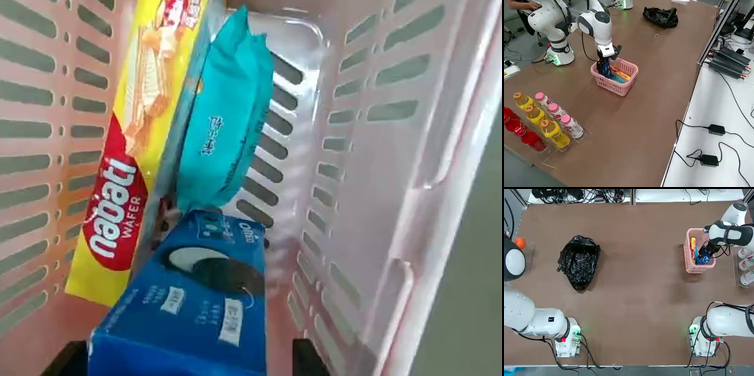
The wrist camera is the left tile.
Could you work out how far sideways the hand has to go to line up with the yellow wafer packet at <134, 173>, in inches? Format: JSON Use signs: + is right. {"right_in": -1.2}
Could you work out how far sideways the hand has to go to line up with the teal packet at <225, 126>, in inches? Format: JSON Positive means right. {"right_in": 0.6}
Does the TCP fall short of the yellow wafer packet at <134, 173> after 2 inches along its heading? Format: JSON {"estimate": false}
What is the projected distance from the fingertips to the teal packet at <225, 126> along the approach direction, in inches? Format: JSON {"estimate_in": 2.9}
